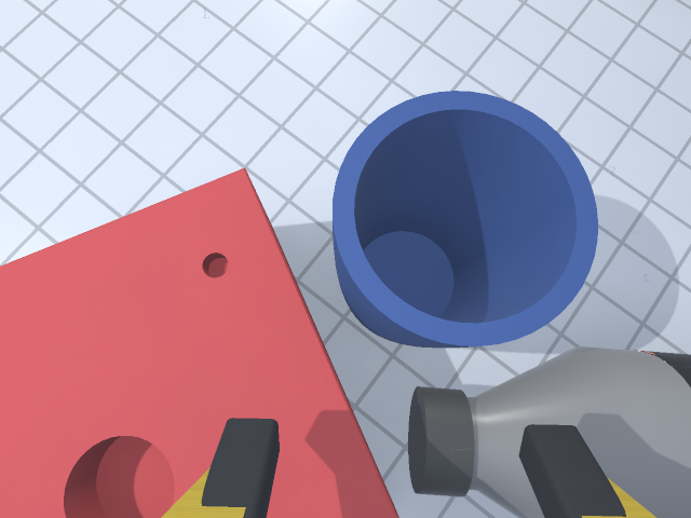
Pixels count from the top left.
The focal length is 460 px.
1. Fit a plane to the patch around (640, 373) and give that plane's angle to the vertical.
about 39°
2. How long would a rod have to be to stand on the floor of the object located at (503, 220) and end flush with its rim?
about 8 centimeters
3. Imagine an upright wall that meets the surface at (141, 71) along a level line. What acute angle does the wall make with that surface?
about 90°
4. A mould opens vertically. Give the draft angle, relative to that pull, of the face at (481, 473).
about 61°
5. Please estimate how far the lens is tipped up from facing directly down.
about 12°
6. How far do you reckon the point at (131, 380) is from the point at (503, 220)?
about 11 centimeters
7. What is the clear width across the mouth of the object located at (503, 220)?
about 5 centimeters
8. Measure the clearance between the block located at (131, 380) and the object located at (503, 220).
about 1 centimeter
